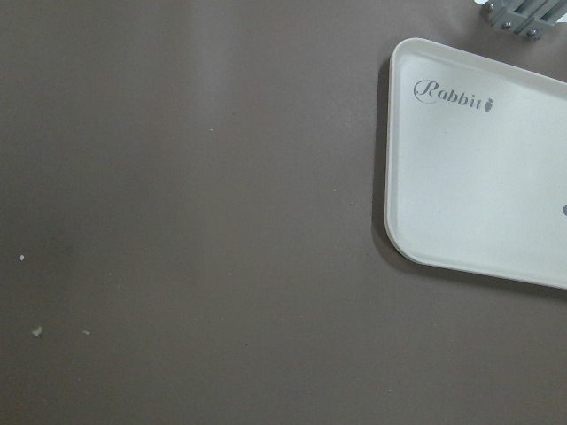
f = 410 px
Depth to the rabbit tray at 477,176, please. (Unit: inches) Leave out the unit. 14.7
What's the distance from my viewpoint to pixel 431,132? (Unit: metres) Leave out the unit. 0.375
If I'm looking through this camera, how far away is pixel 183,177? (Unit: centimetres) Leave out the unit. 30.6
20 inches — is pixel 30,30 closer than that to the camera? Yes.
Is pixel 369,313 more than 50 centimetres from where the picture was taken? No.
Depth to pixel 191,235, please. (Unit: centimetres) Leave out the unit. 29.5
